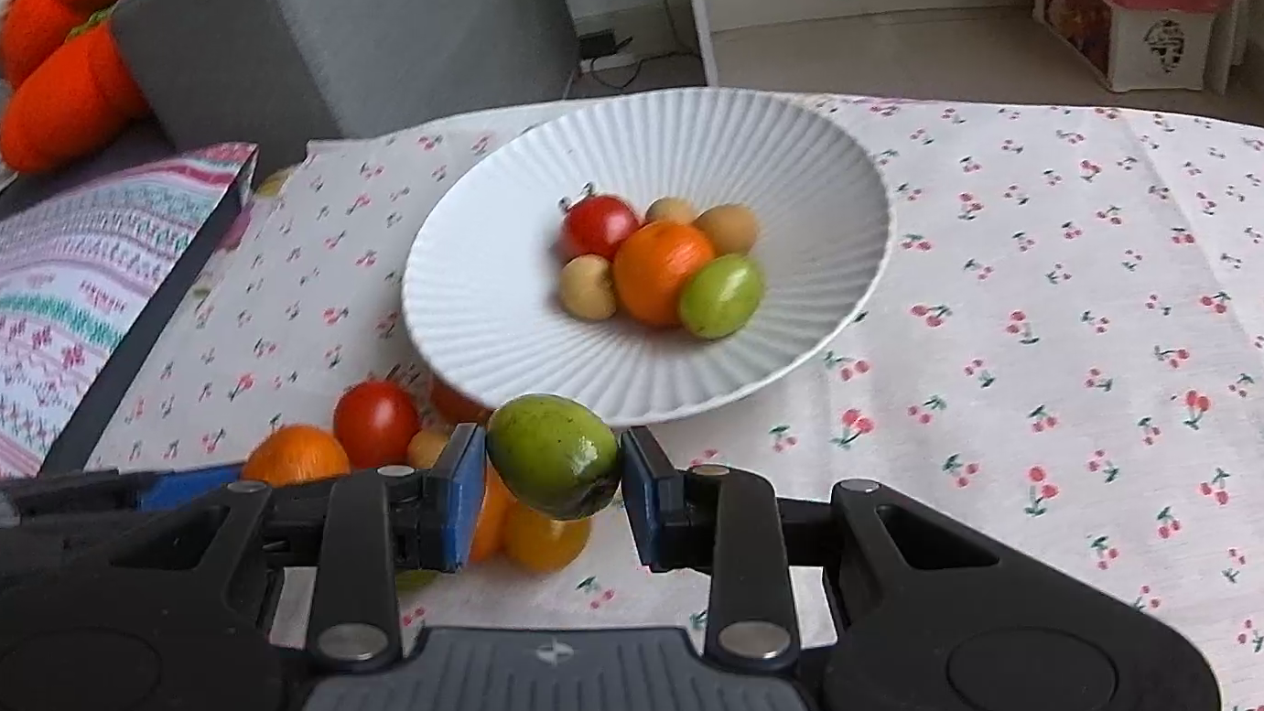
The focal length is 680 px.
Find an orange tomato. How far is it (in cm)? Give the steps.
Position in the image: (661, 254)
Edge pixels: (632, 316), (682, 224)
Apparent size = √((682 − 632)² + (316 − 224)²) = 105 px
True size ≈ 4.2 cm
Depth = focal length × true size ÷ apparent size = 680 × 4.2 ÷ 105 = 27.2 cm
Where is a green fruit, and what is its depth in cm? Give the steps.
Position in the image: (555, 453)
Edge pixels: (504, 405), (603, 504)
Apparent size = √((603 − 504)² + (504 − 405)²) = 140 px
True size ≈ 2.9 cm
Depth = focal length × true size ÷ apparent size = 680 × 2.9 ÷ 140 = 14.1 cm
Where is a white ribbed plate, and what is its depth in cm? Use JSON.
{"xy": [483, 312], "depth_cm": 29.3}
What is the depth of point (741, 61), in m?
1.164
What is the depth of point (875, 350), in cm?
25.4
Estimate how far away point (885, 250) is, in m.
0.228
